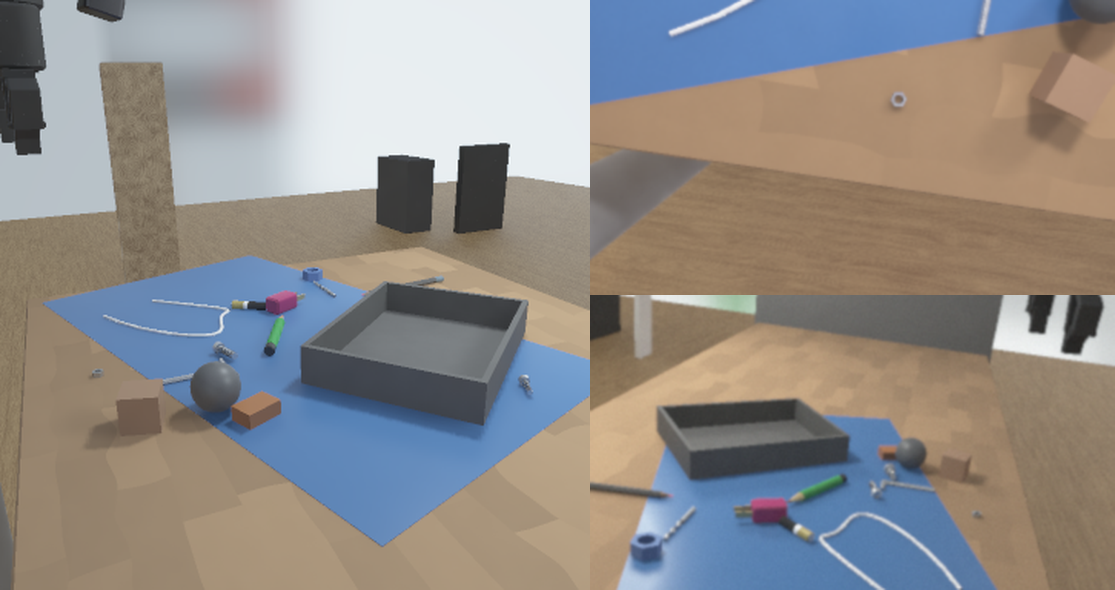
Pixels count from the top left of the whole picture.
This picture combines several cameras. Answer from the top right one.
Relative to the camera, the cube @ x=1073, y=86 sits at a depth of 0.280 meters.
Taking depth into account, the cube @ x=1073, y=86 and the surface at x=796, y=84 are 0.183 meters apart.
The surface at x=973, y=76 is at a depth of 0.313 meters.
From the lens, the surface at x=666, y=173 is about 0.611 meters away.
